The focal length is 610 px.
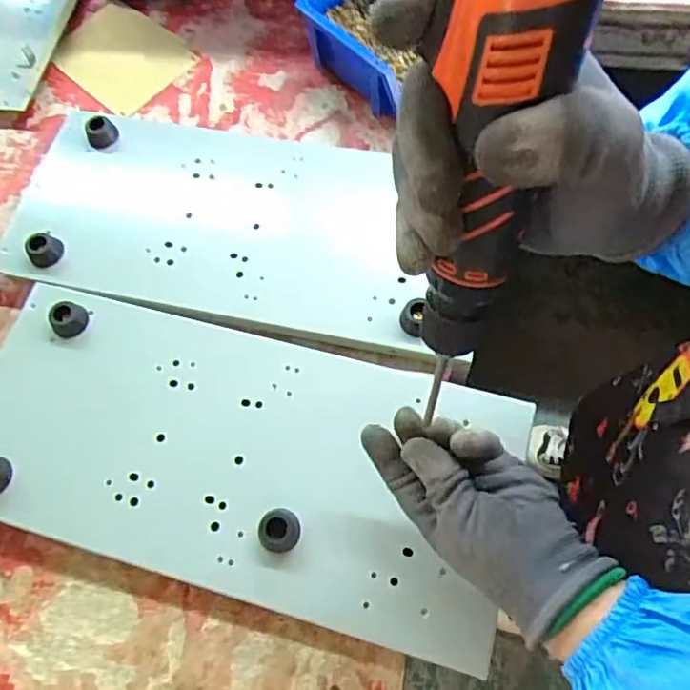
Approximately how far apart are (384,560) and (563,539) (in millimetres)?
141

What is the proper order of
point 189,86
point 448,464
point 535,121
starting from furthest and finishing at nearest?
1. point 189,86
2. point 448,464
3. point 535,121

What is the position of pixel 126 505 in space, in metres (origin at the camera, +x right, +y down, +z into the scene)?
(-0.167, 0.123, 0.467)

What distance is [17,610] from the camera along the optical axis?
0.47 meters

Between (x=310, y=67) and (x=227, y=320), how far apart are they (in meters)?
0.31

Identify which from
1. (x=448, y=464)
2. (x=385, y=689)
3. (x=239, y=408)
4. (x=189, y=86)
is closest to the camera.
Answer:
(x=448, y=464)

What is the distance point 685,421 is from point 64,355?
52.0 centimetres

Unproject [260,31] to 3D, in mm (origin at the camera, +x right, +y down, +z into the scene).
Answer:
(-94, -349, 683)

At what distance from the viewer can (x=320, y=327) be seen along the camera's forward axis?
0.52m

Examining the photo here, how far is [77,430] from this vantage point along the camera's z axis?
0.49 m

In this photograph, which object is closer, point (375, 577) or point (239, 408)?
point (375, 577)

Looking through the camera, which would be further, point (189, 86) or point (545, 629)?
point (189, 86)

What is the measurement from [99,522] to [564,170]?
0.41 meters

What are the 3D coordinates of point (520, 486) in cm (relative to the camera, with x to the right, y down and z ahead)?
(10.9, 8.7, 37.8)

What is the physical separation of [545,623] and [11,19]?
0.81m

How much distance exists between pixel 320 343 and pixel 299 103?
28.0cm

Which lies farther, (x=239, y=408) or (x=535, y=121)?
(x=239, y=408)

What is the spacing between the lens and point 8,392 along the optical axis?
504mm

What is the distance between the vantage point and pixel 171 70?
67.4 cm

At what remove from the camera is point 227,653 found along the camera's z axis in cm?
44.1

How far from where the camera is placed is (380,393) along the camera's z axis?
48.9cm

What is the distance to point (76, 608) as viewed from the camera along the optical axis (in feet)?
1.53

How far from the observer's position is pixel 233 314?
0.53 m
